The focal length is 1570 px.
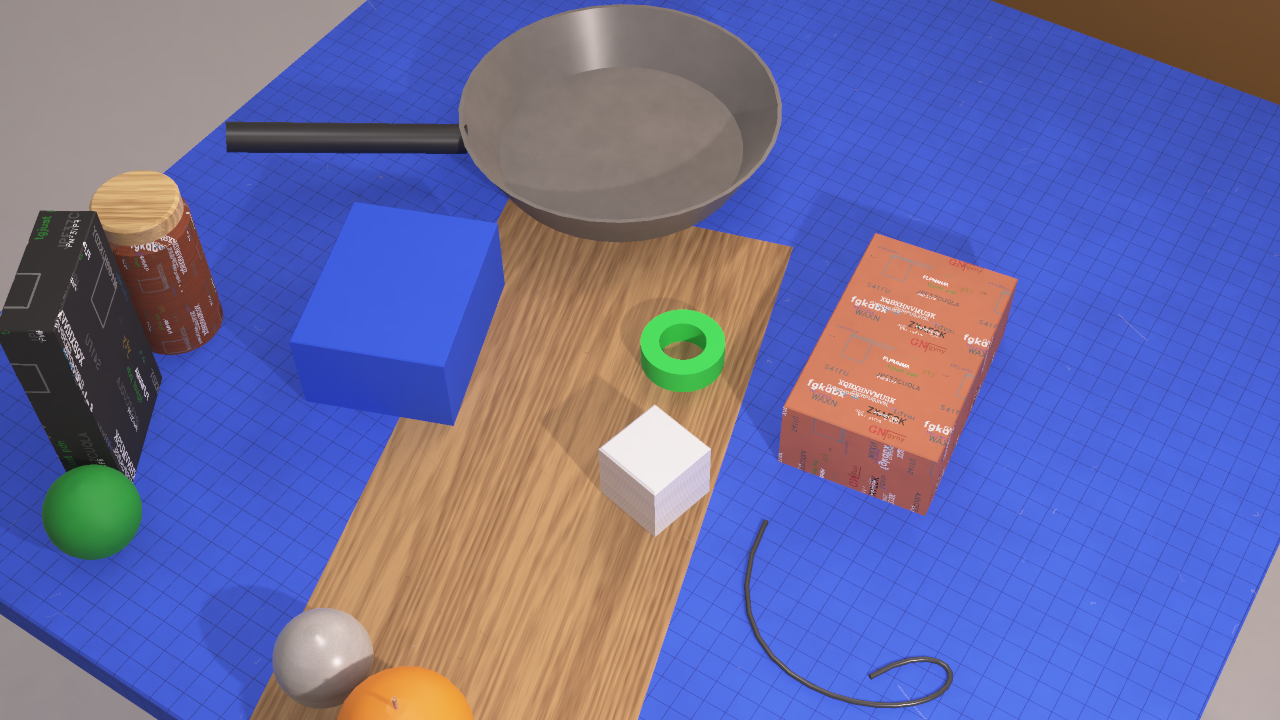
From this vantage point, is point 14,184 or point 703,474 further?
point 14,184

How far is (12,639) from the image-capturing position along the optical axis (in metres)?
1.922

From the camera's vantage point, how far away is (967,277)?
1.035m

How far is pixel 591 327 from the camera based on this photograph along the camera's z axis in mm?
1090

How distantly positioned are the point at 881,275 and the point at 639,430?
0.653 feet

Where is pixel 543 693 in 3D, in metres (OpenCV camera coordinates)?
(-0.056, 0.194, 0.914)

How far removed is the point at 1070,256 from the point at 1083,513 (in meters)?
0.222

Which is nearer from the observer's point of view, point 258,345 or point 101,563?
point 101,563

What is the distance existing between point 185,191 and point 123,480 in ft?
0.984

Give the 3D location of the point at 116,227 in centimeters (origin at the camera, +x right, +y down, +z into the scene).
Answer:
(-32.8, -8.3, 98.3)

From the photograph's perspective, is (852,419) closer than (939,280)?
Yes

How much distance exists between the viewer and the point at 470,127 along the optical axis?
3.823 ft

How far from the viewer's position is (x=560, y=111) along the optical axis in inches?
48.19

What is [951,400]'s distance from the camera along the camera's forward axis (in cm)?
97.1

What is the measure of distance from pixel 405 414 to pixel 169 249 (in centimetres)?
18.4

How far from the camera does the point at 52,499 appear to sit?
3.086ft

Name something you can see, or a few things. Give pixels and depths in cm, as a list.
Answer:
- block (654, 470): 95.3 cm

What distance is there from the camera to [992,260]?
1.125m
